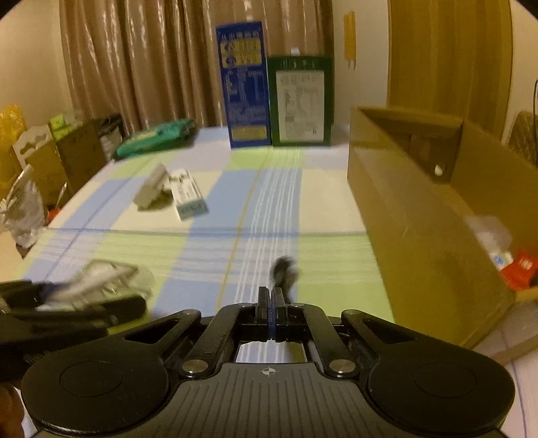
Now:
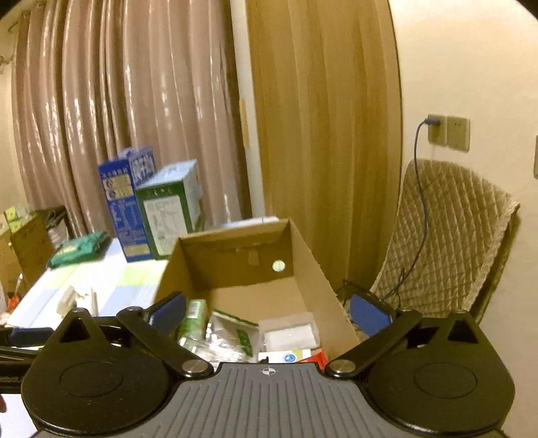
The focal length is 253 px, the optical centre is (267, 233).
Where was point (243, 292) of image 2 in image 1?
hidden
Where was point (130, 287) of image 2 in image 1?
[249, 171]
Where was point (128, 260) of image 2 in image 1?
[233, 146]
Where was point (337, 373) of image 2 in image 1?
on the gripper
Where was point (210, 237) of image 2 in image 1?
[391, 115]
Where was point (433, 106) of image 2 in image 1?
out of view
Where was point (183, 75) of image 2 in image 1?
out of view
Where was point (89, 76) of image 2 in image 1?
out of view
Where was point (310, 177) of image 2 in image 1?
[434, 97]
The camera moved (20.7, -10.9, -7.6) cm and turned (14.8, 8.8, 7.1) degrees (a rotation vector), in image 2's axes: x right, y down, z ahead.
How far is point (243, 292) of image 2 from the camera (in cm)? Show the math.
Match in image 1: hidden, so can't triangulate
Estimated depth ≈ 47.0 cm
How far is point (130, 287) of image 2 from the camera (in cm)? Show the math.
Match in image 1: (249, 171)
Lens distortion: too large to triangulate
Estimated depth ≈ 50.7 cm
